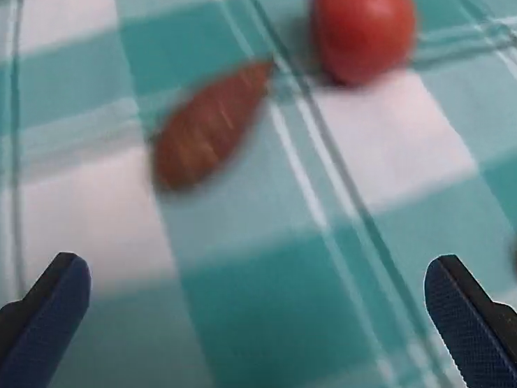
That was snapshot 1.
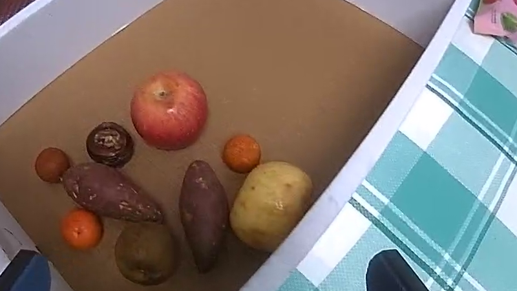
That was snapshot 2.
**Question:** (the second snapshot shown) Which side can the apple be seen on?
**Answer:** left

